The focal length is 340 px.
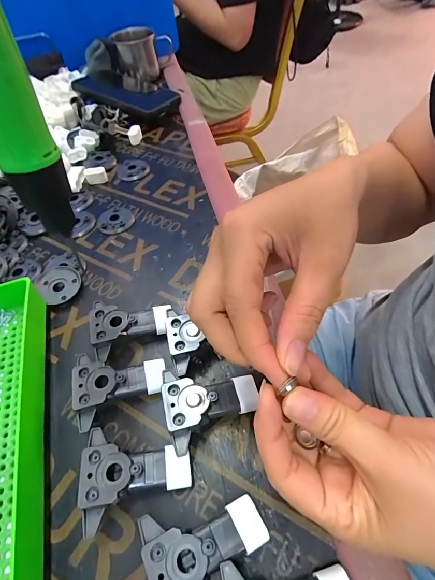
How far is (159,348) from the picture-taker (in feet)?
0.924

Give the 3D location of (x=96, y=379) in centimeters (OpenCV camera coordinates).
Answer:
(-8.7, 6.4, 24.1)

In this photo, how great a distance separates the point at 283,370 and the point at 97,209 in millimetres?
321

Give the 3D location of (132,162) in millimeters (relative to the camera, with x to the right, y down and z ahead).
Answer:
(-110, -165, 438)

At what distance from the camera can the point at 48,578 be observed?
0.640 ft

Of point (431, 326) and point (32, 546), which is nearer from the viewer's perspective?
point (32, 546)

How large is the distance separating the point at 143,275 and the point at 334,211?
20.8cm

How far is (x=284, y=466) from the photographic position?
160mm

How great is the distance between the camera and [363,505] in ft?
0.502

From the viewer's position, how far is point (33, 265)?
1.136 feet

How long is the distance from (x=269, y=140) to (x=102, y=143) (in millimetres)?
1677

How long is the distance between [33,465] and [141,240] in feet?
0.718

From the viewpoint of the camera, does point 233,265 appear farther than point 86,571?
No

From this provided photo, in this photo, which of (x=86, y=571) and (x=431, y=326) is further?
(x=431, y=326)

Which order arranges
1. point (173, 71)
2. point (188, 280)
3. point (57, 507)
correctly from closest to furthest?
1. point (57, 507)
2. point (188, 280)
3. point (173, 71)

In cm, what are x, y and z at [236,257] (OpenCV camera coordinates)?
(0.9, -1.6, 16.3)

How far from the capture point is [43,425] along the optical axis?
0.245 m

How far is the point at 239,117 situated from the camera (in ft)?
3.650

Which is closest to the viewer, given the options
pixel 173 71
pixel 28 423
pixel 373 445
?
pixel 373 445

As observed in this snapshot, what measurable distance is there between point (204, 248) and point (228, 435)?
0.180 metres

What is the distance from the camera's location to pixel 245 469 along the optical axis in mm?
221

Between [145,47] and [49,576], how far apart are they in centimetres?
68.5

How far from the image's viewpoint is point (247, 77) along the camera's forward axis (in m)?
1.032
